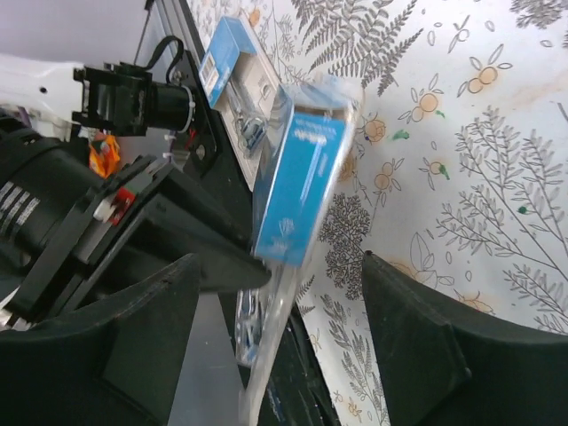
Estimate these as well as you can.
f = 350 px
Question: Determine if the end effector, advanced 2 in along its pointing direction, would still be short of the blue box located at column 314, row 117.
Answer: no

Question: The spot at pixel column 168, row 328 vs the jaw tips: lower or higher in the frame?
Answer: lower

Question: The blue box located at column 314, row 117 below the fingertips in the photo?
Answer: no

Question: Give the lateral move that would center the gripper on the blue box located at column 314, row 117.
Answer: right: 0.5 in

